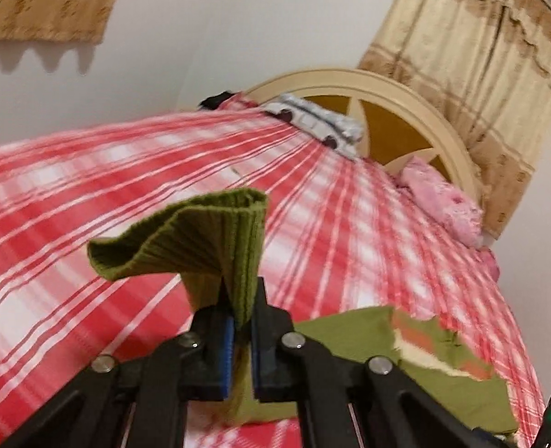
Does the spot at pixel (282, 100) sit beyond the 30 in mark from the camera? yes
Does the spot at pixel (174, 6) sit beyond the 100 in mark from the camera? no
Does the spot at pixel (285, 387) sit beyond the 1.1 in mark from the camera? yes
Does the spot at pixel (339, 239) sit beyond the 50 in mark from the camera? no
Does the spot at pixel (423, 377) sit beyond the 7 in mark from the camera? yes
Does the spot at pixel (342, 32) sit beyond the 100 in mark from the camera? no
